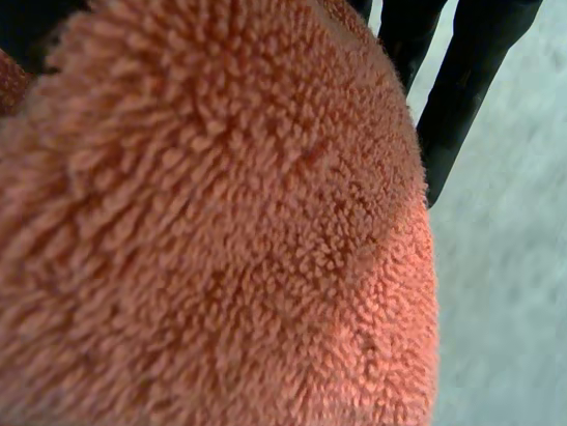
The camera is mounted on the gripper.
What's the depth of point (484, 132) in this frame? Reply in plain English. From the viewpoint of this photo, point (484, 132) is 542mm away.
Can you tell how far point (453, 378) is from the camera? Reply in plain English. From where the picture was taken, point (453, 378) is about 453mm away.
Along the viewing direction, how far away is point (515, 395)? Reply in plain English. The estimated depth of point (515, 395) from the camera is 456mm.
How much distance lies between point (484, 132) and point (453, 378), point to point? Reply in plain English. A straight line from point (484, 132) to point (453, 378) would be 317mm long.
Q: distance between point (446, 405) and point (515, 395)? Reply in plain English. A straight line from point (446, 405) to point (515, 395) would be 84mm long.
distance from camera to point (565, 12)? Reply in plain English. Point (565, 12) is at a depth of 615mm.
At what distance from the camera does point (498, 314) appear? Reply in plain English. In this image, the depth of point (498, 314) is roughly 477mm.
